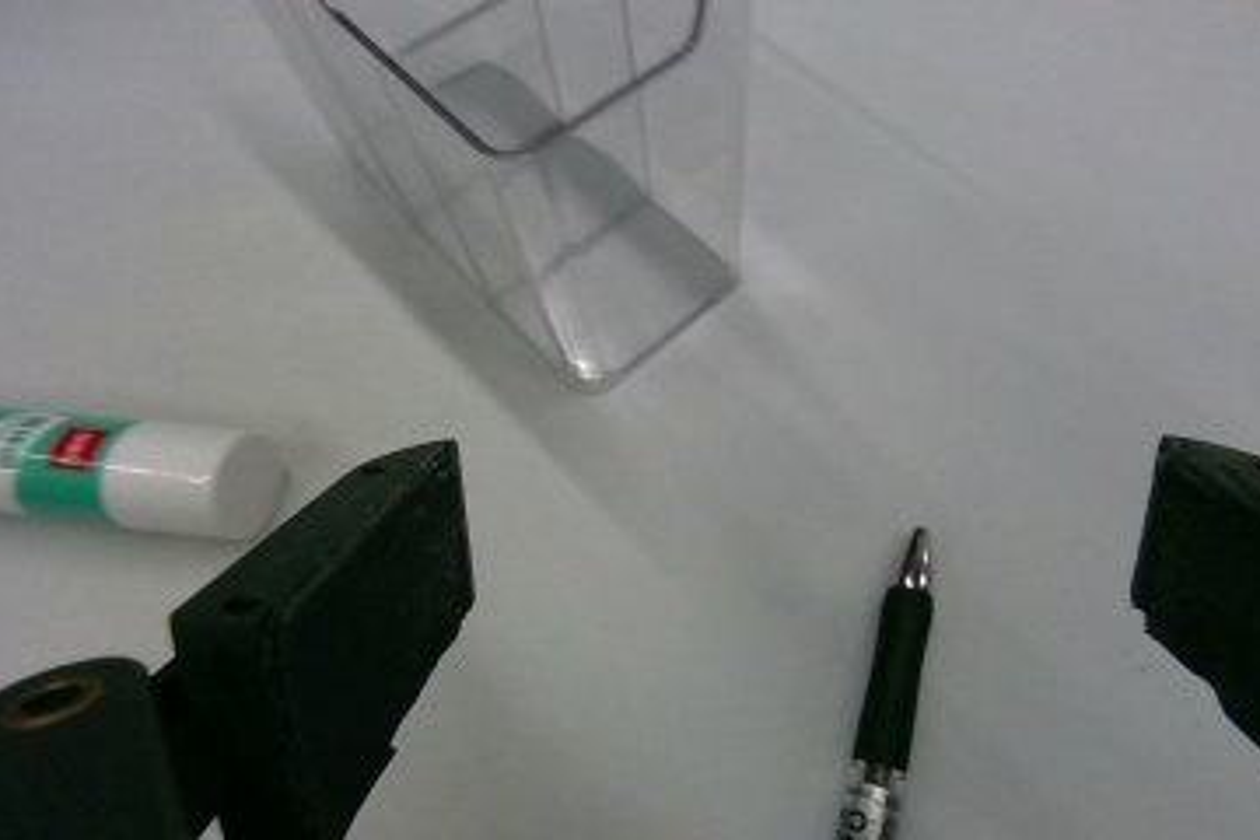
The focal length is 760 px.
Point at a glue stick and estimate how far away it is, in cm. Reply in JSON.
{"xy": [134, 474], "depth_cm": 16.7}
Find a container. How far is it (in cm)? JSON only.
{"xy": [572, 183], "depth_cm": 14.1}
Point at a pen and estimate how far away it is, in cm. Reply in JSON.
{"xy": [887, 722], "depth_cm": 16.1}
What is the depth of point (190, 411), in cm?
20.1
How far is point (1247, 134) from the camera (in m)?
0.249
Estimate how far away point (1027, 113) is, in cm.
25.2
